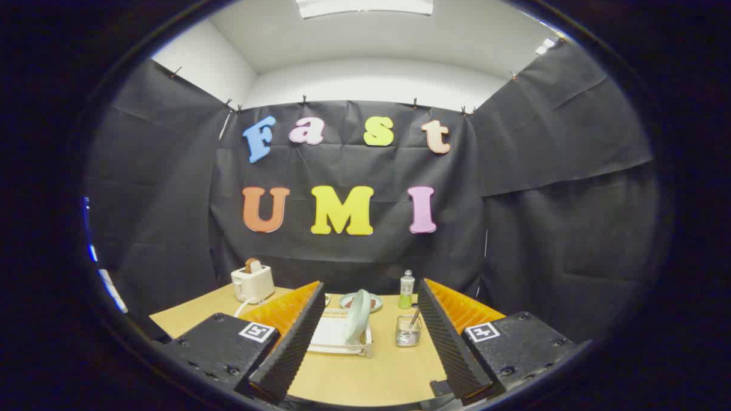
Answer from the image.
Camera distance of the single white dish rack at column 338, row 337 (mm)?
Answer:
474 mm.
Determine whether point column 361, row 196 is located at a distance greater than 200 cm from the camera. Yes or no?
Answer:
No.
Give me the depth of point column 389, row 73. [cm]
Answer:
122.5 cm.
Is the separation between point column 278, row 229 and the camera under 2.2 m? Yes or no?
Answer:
Yes.
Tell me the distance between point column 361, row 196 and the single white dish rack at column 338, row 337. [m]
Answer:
0.818 m.
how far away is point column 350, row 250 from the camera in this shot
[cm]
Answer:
104.1 cm.
